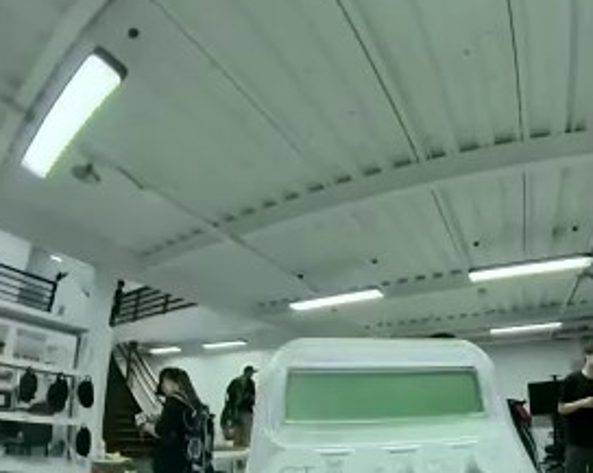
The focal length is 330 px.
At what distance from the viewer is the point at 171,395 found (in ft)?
7.521

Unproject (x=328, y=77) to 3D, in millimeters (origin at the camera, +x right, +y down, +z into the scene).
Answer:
(139, -887, 1846)

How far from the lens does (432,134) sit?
2041 mm

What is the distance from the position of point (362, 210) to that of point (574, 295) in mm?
3481

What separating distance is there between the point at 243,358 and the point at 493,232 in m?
3.908

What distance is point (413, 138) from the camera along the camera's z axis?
209.2cm

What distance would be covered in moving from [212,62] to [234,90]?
21.2 centimetres

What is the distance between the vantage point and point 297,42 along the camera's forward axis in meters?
1.692

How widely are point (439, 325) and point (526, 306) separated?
54.94 inches

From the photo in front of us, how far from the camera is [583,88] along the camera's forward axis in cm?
141.2

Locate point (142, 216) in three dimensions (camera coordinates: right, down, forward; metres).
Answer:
(-1.503, -0.230, 3.355)

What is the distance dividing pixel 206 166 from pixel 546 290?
4239 millimetres

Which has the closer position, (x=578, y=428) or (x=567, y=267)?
(x=578, y=428)

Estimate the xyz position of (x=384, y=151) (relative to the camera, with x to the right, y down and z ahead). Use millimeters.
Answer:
(577, -601, 2252)

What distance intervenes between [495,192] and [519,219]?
49.4 centimetres

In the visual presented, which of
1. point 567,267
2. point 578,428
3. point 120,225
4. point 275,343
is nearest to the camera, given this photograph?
point 578,428

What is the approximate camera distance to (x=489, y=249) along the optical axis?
3104 millimetres

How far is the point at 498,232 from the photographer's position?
9.253 feet

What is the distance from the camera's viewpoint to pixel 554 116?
163.7 centimetres

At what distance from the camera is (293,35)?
65.43 inches

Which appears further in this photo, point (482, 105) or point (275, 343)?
point (275, 343)

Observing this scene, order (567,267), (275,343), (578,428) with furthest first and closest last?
(275,343) > (567,267) > (578,428)
